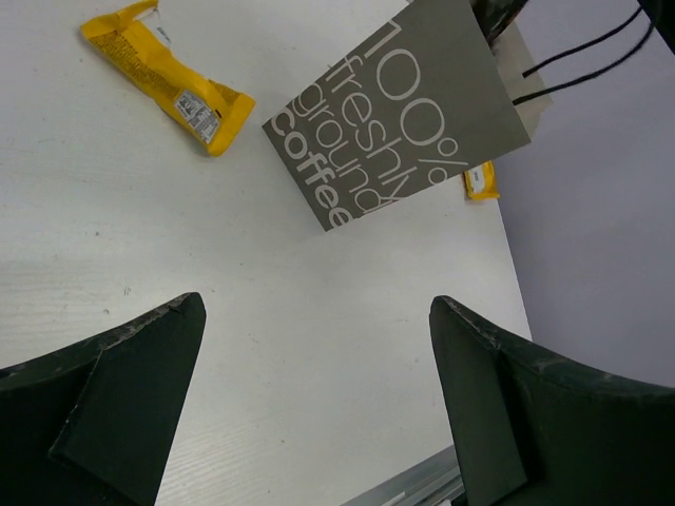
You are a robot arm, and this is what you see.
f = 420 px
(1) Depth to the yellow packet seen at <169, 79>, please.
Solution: 32.7 cm or so.
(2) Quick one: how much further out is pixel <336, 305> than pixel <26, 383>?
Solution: About 35.8 cm.
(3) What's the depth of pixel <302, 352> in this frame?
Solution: I'd say 38.3 cm.
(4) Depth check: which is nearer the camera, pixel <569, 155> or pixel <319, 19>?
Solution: Pretty sure it's pixel <319, 19>.
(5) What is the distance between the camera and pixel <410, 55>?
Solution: The depth is 30.7 cm.
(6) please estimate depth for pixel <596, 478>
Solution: That's 6.1 cm.
